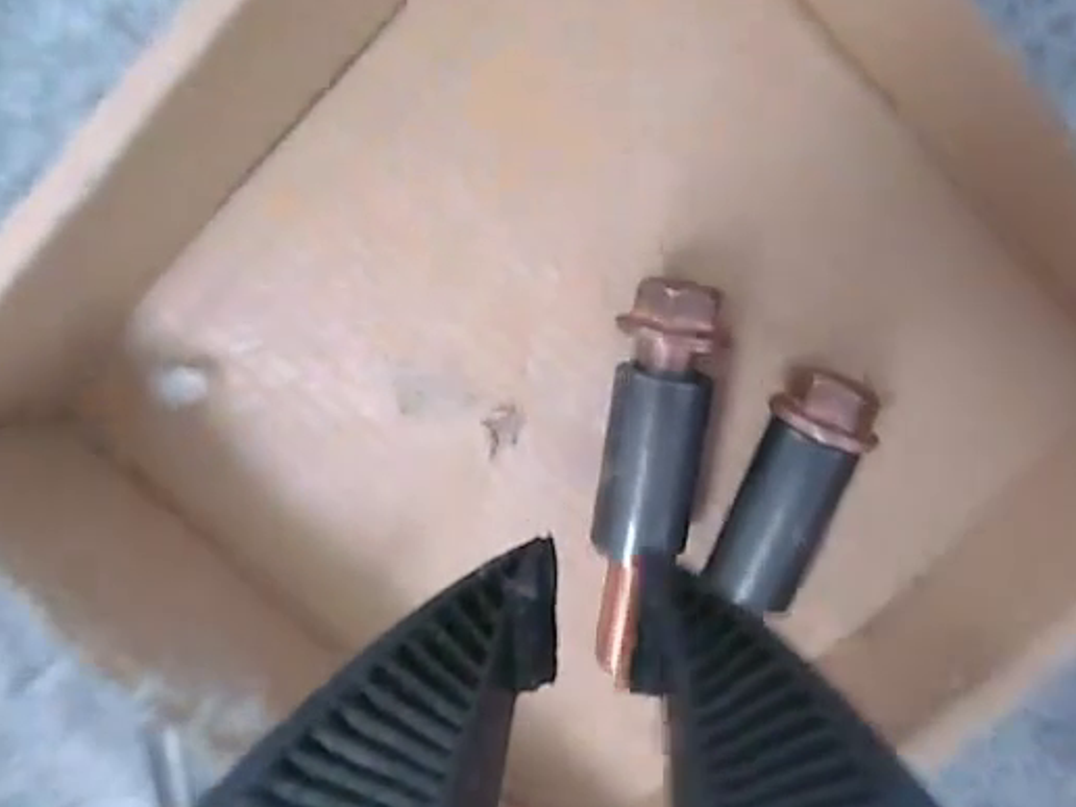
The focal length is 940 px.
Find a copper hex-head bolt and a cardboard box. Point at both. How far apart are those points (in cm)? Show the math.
Copper hex-head bolt: pixel (826, 405), depth ≈ 16.1 cm
Cardboard box: pixel (376, 197), depth ≈ 16.9 cm
Difference in the image plane ≈ 8.8 cm
Depth difference = 16.9 - 16.1 = 0.8 cm
Distance = sqrt(difference in the image plane^2 + depth difference^2) = sqrt(8.8^2 + 0.8^2) = 8.8 cm
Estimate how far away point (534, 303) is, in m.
0.172
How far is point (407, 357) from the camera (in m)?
0.174
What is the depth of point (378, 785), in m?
0.085
